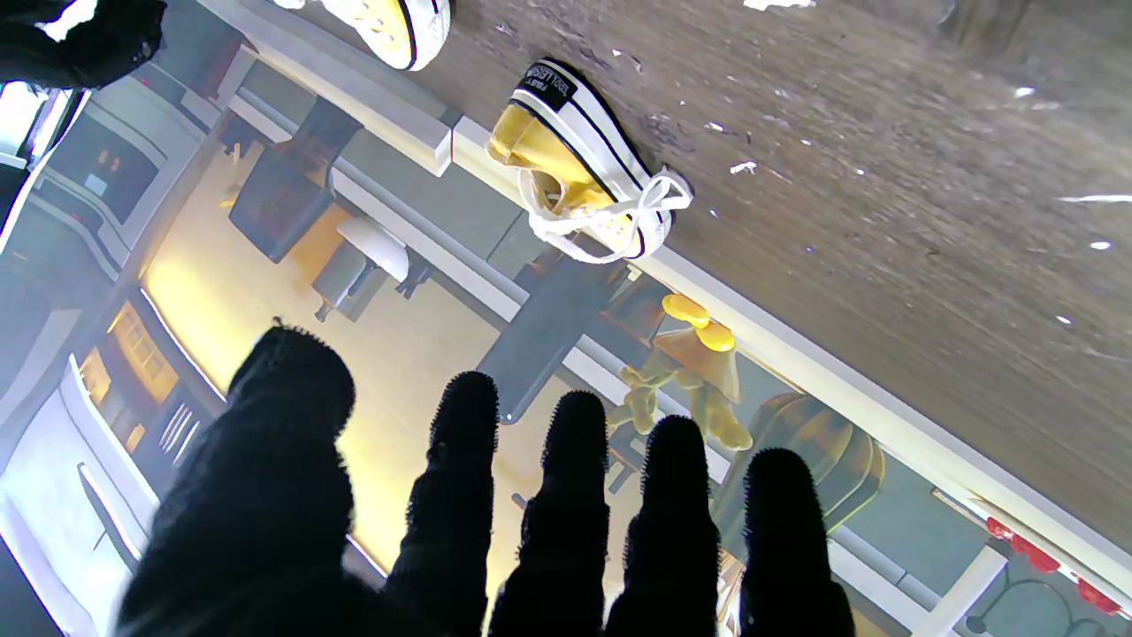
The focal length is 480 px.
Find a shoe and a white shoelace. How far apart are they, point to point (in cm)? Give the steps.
Shoe: pixel (591, 191), depth ≈ 34.7 cm
White shoelace: pixel (666, 195), depth ≈ 36.6 cm
Gap across the image ≈ 5.9 cm
Depth gap = 36.6 - 34.7 = 1.9 cm
Total distance = √(gap across the image² + depth gap²) = √(5.9² + 1.9²) = 6.2 cm
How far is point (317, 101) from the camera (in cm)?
74.5
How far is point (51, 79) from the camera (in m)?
0.226
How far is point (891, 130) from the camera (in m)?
0.163
